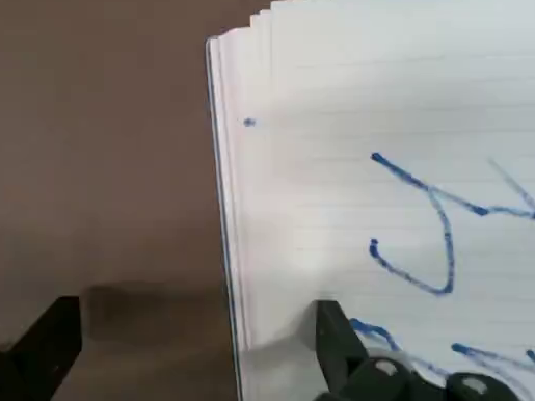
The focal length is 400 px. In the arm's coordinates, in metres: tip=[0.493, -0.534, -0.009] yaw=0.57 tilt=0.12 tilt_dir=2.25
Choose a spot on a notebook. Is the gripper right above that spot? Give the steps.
Notebook: at (382, 116)
Going straight down, the gripper lands at: (200, 304)
Error right in the image ≈ 0.064 m
Error up in the image ≈ 0.070 m
Image right, in the arm's axes = (cos(yaw), sin(yaw)) = (cos(0.57), sin(0.57)) = (0.842, 0.540)
Image up, in the arm's axes = (-sin(yaw), cos(yaw)) = (-0.540, 0.842)
Move = error right × image right + error up × image up = 0.064 × (0.842, 0.540) + 0.070 × (-0.540, 0.842) = (0.016, 0.093) m
Target = tip + move = (0.493, -0.534) + (0.016, 0.093) = (0.509, -0.441) m
Length of the move = √(0.016² + 0.093²) = 0.094 m
Lined up (within 0.02 m)? 0.094 ≥ 0.02, so no
